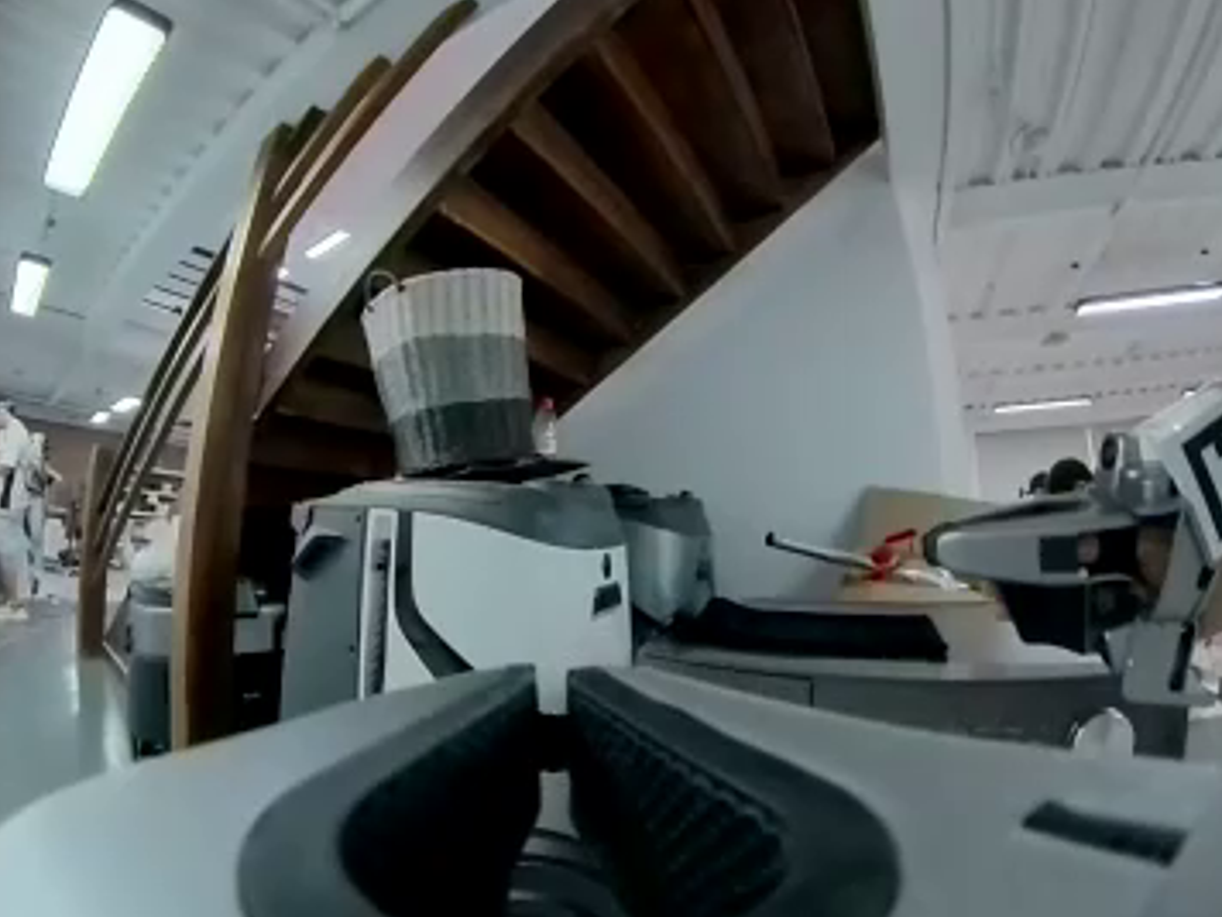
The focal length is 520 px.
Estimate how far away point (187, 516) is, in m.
1.344
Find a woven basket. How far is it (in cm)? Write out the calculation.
Position in the image: (444, 334)
Edges: (376, 374), (527, 362)
Span in the image = sqrt((527 - 376)**2 + (374 - 362)**2) = 151 px
True span ~ 33.6 cm
Depth = focal length * true span / span in the image = 520 * 33.6 / 151 = 115.7 cm
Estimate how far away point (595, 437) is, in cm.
228.1
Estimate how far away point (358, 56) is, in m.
1.354
